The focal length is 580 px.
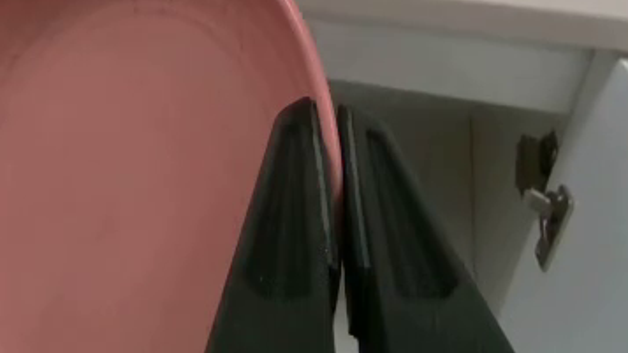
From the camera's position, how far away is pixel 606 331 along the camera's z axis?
298mm

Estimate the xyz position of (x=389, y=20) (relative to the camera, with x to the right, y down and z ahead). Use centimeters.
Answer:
(4.3, -9.0, 32.9)

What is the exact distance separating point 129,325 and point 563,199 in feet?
0.939

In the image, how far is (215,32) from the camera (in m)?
0.150

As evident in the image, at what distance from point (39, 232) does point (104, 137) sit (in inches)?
1.52

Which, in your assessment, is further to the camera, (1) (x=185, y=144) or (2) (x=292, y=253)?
(1) (x=185, y=144)

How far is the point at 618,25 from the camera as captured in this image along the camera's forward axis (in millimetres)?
301

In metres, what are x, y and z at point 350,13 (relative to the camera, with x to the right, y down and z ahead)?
(0.021, -0.095, 0.331)

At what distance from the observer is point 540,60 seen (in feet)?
1.112

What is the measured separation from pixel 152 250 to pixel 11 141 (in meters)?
0.070

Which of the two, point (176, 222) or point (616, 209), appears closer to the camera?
point (176, 222)

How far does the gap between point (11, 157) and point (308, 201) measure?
0.136 m

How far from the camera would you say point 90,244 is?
171 mm

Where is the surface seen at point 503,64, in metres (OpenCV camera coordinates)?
(0.112, -0.067, 0.344)

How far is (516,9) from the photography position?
309mm

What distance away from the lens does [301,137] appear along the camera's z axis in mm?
107

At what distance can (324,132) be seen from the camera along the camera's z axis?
0.110m

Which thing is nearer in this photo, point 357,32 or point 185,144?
point 185,144

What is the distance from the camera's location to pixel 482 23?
319mm

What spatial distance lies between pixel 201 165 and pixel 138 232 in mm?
30

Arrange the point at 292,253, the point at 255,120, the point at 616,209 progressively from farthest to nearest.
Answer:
the point at 616,209 → the point at 255,120 → the point at 292,253

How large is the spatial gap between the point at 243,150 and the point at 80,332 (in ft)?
0.250

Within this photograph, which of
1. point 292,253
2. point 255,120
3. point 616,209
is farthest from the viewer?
point 616,209
